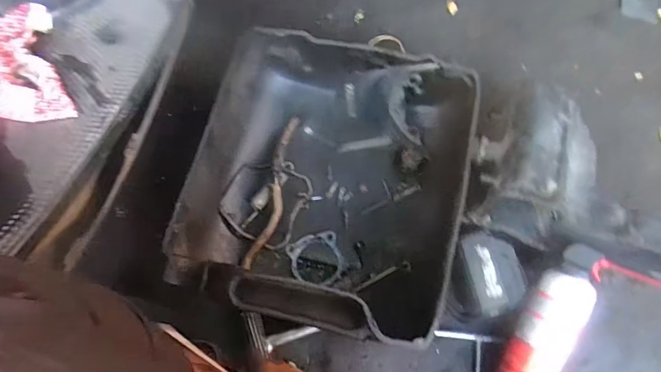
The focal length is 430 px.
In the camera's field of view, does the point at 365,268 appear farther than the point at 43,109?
Yes

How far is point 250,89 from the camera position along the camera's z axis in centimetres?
67.2

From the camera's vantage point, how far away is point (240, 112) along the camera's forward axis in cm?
66.6

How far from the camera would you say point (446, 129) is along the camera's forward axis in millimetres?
690

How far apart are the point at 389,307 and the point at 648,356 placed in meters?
0.385

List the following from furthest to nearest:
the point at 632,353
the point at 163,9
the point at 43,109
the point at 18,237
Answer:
the point at 632,353
the point at 163,9
the point at 43,109
the point at 18,237

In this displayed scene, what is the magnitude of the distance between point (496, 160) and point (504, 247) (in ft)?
0.407

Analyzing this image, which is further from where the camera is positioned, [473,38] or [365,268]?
[473,38]

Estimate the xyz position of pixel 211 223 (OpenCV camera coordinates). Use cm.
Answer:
(-18.1, 5.7, 65.1)

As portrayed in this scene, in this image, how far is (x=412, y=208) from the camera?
0.666 metres

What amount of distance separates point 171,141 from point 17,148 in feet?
0.966

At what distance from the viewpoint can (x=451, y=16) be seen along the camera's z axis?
0.826 meters

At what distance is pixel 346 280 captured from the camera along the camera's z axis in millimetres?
657

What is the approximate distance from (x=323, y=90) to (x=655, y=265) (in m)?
0.559

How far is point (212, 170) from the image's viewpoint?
627mm

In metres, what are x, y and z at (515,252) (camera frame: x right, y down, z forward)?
(0.263, 0.094, 0.608)

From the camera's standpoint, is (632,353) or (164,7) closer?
(164,7)

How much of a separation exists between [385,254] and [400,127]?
206 mm

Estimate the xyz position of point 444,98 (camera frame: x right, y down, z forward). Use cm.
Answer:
(18.1, -13.9, 68.1)

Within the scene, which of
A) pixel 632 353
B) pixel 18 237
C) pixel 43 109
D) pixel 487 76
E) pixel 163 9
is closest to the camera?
pixel 18 237

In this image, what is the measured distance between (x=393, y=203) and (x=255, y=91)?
0.283 metres

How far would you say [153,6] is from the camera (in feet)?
1.684

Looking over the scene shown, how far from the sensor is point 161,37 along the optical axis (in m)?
0.500
